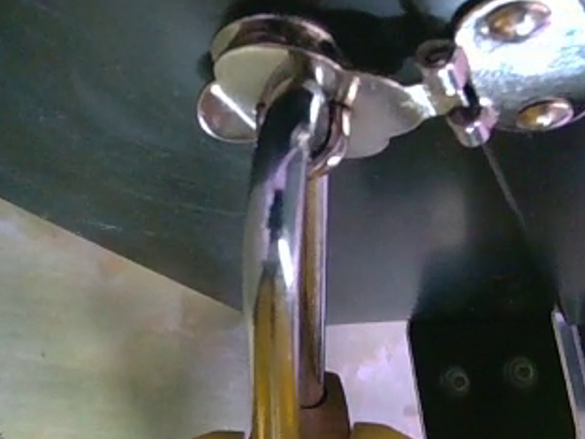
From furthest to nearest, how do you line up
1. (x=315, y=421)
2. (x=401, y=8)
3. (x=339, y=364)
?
(x=339, y=364) → (x=315, y=421) → (x=401, y=8)

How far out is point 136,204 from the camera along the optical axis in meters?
0.117

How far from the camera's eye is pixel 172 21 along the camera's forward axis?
0.228 feet

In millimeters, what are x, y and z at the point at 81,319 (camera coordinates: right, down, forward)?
(-38, 18, 132)

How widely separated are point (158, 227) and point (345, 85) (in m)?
0.062

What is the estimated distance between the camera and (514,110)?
0.078 meters

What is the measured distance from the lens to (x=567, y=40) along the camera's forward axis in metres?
0.066

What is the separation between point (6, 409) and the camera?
115 mm

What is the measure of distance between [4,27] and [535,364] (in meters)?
0.148

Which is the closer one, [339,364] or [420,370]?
[420,370]

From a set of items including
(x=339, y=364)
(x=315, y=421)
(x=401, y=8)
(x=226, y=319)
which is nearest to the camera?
(x=401, y=8)

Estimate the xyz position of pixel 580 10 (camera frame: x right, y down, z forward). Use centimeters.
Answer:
(2.4, -1.8, 6.2)

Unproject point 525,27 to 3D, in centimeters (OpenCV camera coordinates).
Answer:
(2.0, -1.7, 6.5)

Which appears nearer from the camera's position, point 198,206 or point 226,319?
point 198,206

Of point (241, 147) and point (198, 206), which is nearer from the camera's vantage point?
point (241, 147)

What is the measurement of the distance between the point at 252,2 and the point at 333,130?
0.015 m

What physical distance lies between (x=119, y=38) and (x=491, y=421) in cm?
14.7

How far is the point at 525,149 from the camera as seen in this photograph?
9.3cm

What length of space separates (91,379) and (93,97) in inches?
2.62

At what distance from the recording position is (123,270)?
0.144 m

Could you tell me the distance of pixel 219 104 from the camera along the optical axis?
0.078 meters

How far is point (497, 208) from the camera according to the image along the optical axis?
11.9 centimetres
